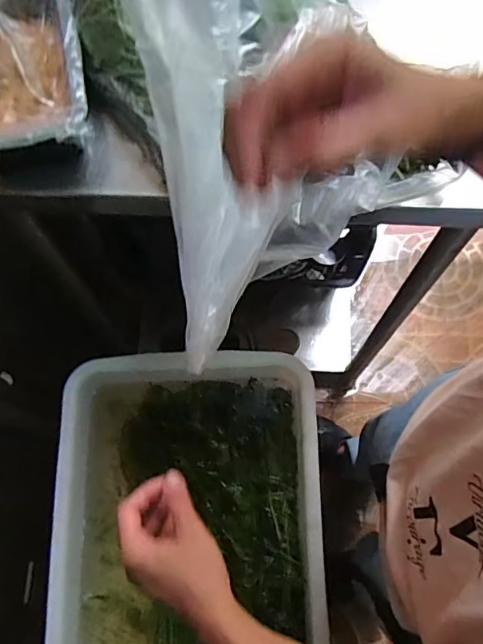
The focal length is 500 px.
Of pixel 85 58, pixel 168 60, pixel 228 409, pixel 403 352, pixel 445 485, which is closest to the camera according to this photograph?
pixel 445 485

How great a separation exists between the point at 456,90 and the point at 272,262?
24.0 cm

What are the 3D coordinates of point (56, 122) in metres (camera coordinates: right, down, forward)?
(-0.169, -0.180, 0.477)

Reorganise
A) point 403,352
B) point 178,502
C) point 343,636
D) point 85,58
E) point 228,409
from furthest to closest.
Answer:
1. point 403,352
2. point 343,636
3. point 228,409
4. point 85,58
5. point 178,502

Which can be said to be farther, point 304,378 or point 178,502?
point 304,378

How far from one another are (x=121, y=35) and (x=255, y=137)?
34.3 cm

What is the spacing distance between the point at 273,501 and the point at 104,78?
561 millimetres

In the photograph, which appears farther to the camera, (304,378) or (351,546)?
(351,546)

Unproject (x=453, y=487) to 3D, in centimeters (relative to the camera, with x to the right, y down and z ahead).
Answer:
(12.7, 10.0, 28.7)

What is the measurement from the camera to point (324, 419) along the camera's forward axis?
1.21 meters

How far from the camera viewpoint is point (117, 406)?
803 mm

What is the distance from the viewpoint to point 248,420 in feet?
2.46

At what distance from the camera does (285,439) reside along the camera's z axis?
2.401 feet

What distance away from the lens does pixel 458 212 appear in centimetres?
52.0

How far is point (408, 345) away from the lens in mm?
1300

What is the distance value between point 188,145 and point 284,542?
53.4cm

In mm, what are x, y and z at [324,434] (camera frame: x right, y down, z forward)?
(199, 270, 1159)

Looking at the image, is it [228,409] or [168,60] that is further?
[228,409]

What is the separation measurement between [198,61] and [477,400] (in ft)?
1.01

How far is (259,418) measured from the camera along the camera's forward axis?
74.8cm

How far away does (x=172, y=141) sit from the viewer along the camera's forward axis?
1.344ft

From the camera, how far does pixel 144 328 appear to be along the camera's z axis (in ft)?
3.78

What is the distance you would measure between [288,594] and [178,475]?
0.37 meters
